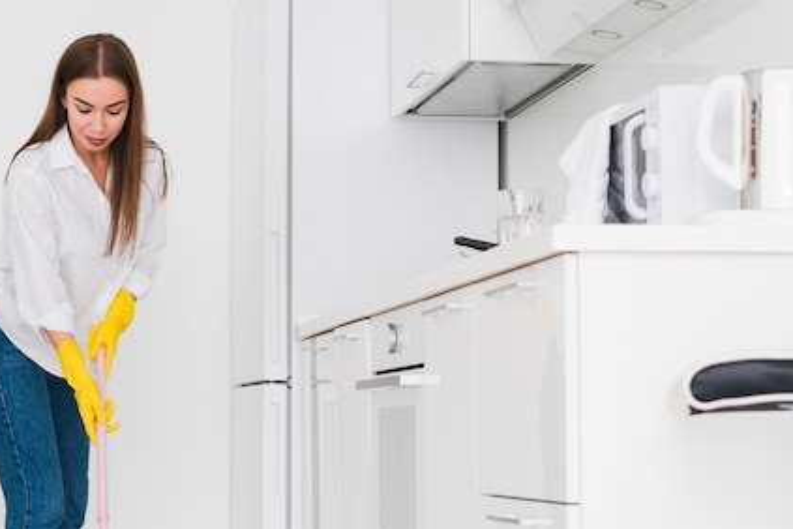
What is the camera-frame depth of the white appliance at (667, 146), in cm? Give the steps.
Edge pixels: (674, 85), (674, 223)
True size across the view ≈ 21.1 cm
Apparent size = 223 - 85 = 138 px
Focal length ≈ 1690 px
Distance from the camera = focal length × true size / apparent size = 1690 × 21.1 / 138 = 258.4 cm
